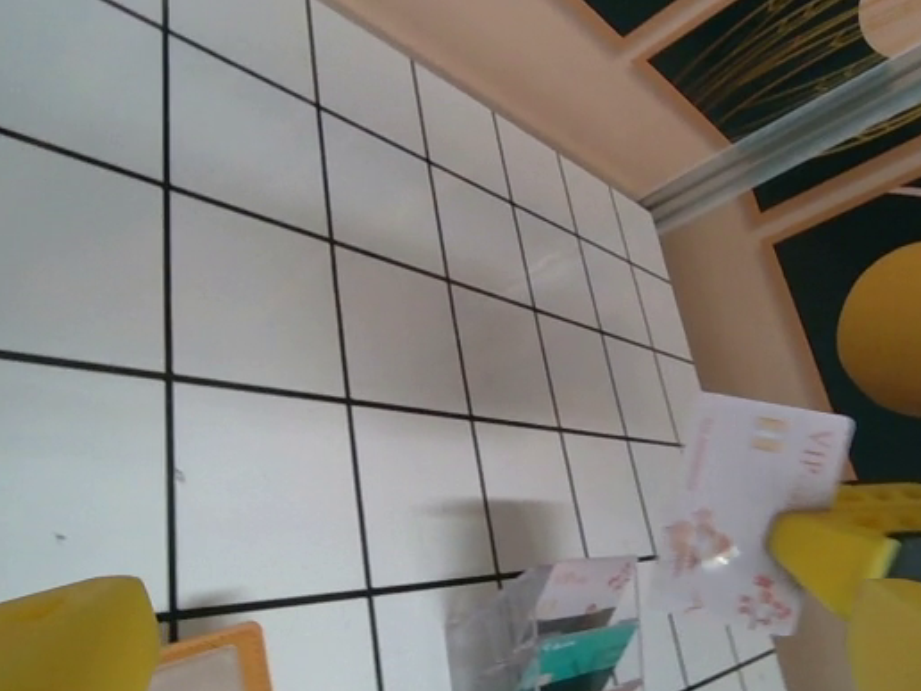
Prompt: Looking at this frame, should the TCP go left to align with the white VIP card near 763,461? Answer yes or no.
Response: no

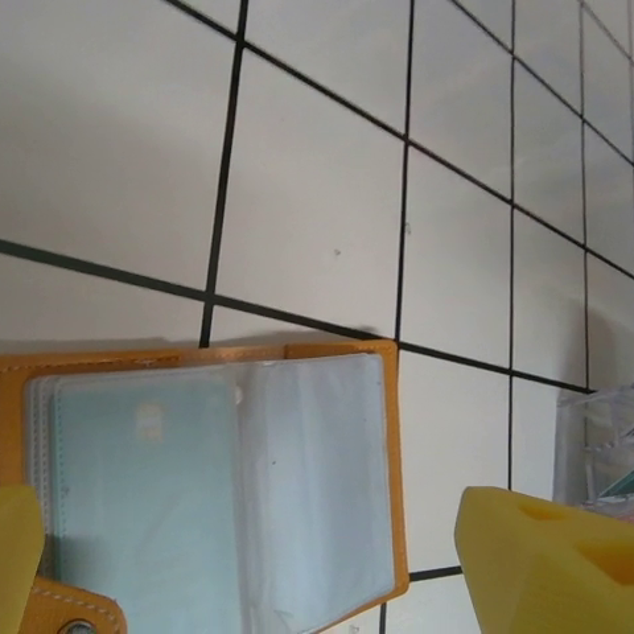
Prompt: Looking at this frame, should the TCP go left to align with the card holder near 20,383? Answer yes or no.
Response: yes

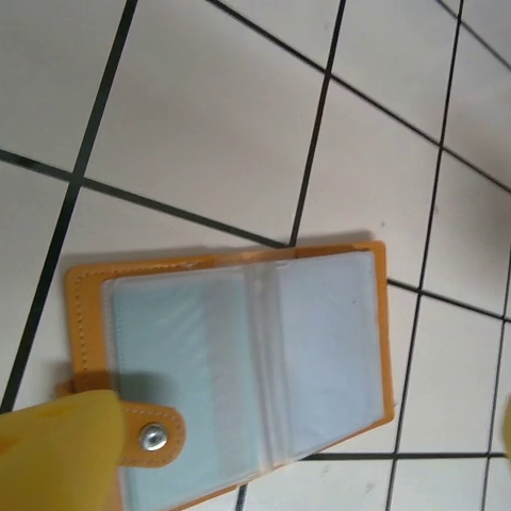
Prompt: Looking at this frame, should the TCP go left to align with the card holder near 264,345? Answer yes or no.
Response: yes

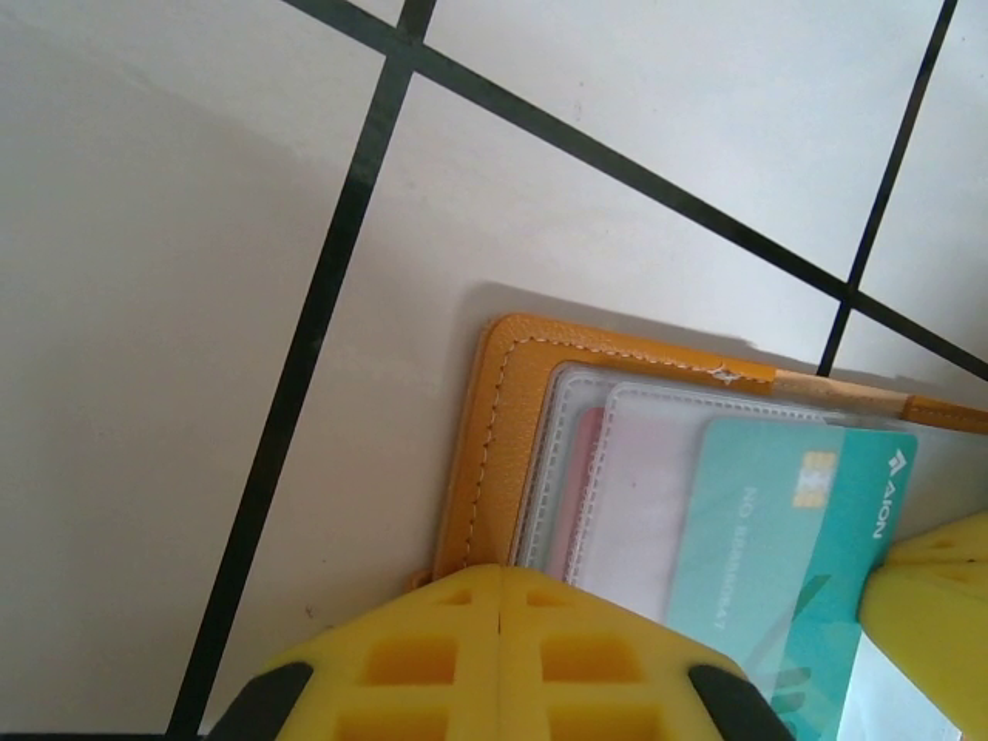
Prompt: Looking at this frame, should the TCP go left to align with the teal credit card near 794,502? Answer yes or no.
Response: no

